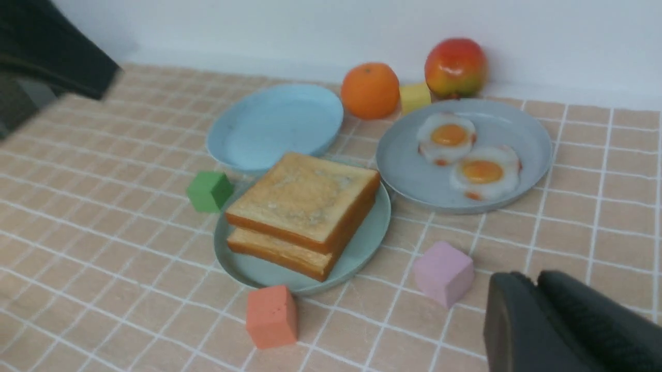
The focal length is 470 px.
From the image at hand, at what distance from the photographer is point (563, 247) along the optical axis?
16.65 inches

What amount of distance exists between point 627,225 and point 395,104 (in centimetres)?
30.8

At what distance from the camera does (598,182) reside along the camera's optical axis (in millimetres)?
471

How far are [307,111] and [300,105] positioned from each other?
2.4 centimetres

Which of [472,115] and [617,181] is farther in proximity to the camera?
[472,115]

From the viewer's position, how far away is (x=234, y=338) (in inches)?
16.64

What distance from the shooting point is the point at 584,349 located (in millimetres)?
85

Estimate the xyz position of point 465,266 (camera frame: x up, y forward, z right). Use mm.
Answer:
(-60, 387, 103)

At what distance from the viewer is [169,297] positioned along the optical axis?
47.5cm

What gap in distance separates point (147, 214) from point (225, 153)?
12.4 centimetres

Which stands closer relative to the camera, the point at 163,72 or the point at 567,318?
the point at 567,318

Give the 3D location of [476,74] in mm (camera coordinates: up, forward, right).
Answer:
(148, 576, 166)

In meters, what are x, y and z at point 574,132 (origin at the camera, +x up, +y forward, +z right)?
(0.071, 0.533, 0.264)

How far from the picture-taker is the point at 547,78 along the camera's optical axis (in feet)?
1.971

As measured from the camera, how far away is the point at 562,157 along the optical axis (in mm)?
508

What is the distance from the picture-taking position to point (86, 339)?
455 millimetres

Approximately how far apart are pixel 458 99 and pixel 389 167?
13.2 cm

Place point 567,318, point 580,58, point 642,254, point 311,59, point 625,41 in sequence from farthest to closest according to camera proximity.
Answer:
point 311,59, point 580,58, point 625,41, point 642,254, point 567,318

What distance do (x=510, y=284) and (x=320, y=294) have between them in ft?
1.151

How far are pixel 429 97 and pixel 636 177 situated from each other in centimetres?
24.3

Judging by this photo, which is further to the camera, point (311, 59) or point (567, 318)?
point (311, 59)

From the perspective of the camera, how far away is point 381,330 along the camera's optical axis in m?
0.398

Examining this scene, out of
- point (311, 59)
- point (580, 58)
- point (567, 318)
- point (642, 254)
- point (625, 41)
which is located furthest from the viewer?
point (311, 59)
